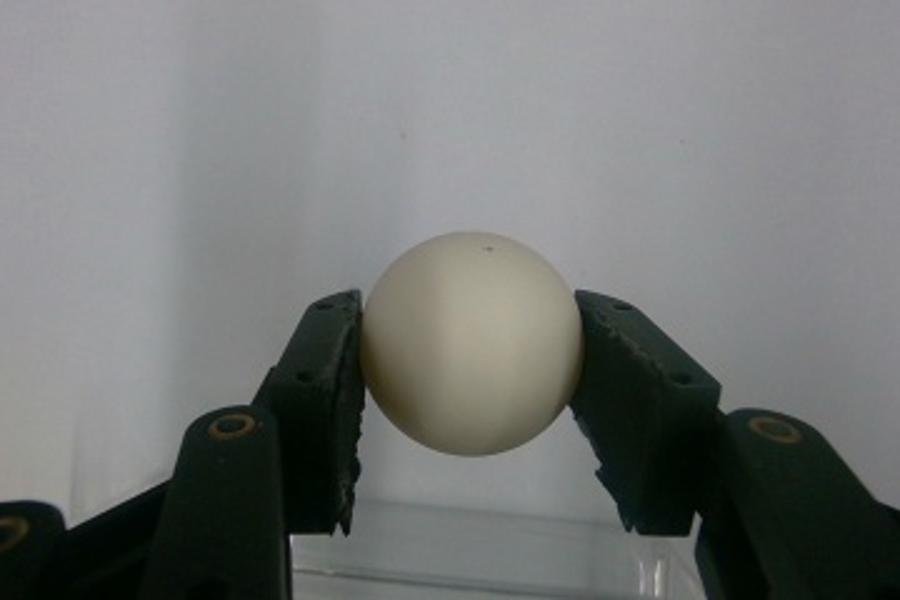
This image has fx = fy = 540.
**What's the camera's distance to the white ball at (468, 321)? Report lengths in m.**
0.077 m

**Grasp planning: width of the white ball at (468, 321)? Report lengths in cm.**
3.4 cm

